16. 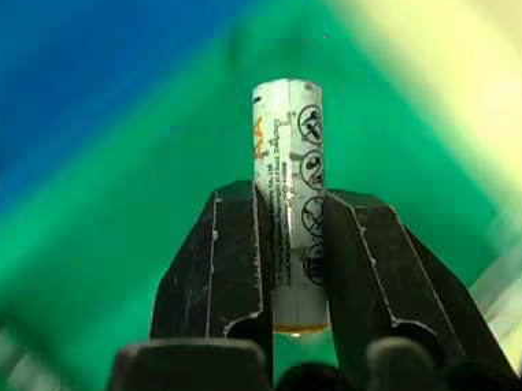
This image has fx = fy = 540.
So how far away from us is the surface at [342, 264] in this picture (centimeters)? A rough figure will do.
9

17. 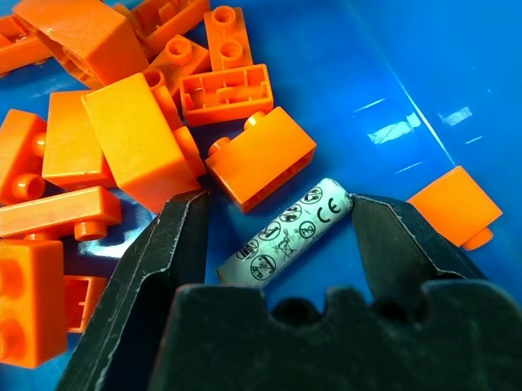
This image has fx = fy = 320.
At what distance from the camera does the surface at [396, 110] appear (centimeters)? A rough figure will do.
12

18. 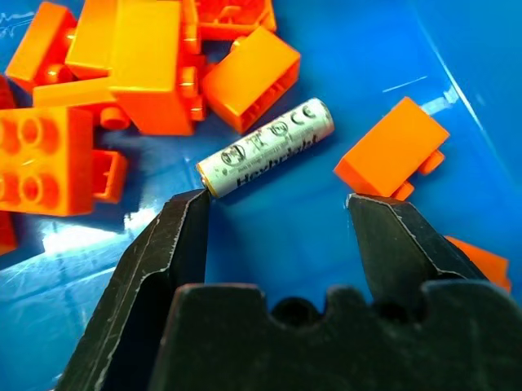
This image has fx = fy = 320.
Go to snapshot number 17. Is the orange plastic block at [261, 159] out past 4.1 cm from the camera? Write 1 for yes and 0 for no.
1

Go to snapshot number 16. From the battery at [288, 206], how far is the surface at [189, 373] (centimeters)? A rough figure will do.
5

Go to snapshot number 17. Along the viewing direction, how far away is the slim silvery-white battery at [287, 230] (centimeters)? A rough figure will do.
10

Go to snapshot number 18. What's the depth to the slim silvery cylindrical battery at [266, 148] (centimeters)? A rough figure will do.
10

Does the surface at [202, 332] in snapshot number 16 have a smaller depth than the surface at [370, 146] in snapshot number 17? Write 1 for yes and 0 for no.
1

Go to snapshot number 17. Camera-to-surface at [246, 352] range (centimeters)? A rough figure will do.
5

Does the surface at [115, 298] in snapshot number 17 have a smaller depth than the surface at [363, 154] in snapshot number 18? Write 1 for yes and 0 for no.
1

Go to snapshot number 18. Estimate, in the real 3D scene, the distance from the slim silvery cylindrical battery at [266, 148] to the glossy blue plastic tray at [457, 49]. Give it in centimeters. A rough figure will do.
8

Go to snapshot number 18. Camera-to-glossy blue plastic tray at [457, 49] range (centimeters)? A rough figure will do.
12

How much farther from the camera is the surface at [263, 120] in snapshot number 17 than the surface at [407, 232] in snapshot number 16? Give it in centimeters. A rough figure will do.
2

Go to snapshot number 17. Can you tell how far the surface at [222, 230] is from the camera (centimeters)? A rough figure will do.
11

